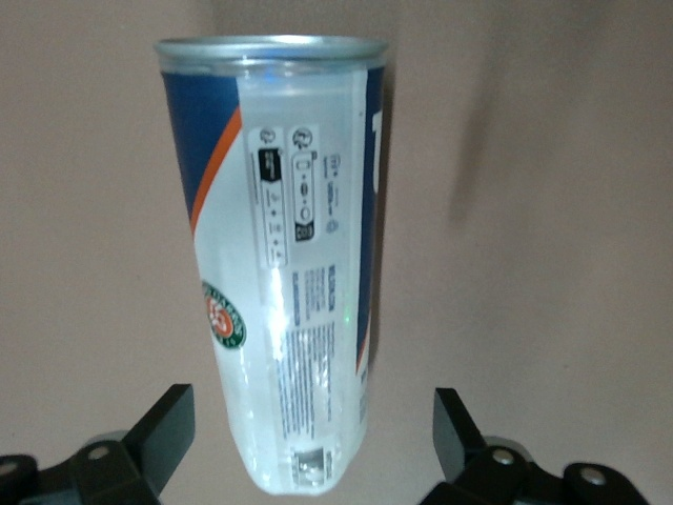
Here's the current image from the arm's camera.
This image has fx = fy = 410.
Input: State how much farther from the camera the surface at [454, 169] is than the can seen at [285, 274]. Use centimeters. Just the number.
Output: 5.4
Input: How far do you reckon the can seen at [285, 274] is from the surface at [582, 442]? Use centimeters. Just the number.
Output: 26.7
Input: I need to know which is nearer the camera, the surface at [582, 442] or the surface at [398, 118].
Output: surface at [398, 118]
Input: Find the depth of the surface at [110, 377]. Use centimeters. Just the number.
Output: 27.4
